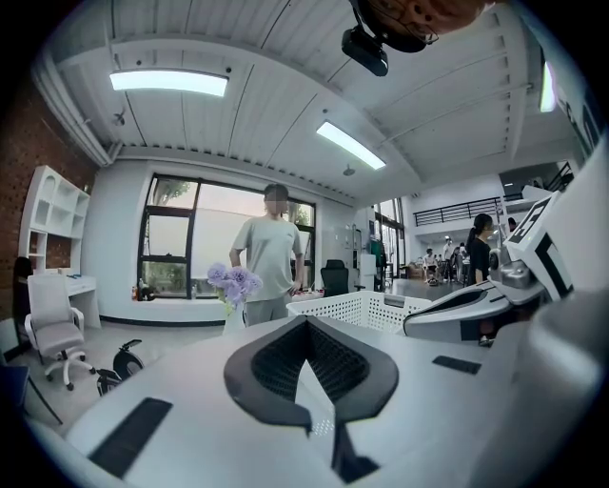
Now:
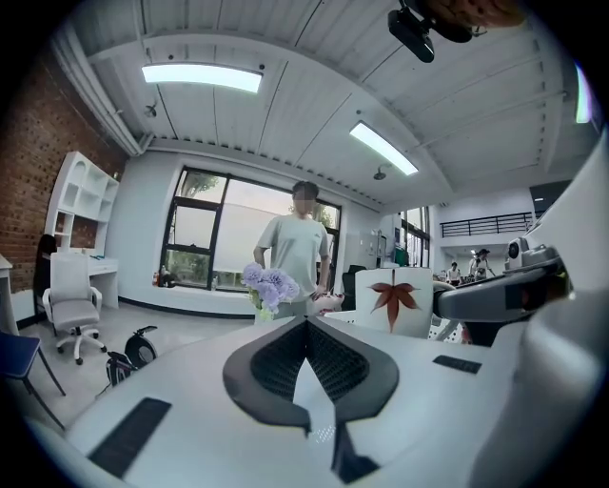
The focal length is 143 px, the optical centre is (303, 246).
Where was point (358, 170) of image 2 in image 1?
[327, 167]
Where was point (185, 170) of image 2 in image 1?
[155, 177]
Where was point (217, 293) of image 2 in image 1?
[198, 301]
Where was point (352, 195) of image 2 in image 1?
[325, 192]
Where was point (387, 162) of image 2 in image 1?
[355, 158]
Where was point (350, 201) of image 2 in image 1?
[323, 198]
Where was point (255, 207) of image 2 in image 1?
[228, 210]
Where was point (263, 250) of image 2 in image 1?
[238, 251]
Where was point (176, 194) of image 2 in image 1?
[148, 203]
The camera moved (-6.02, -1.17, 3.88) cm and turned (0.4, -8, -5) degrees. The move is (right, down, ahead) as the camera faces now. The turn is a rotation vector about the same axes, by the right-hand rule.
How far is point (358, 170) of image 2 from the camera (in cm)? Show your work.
Same point in image 1: (327, 167)
Lens distortion: too large to triangulate
Estimated depth ≈ 243.1 cm
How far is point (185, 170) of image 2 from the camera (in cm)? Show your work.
Same point in image 1: (155, 177)
Lens distortion: too large to triangulate
Estimated depth ≈ 209.8 cm
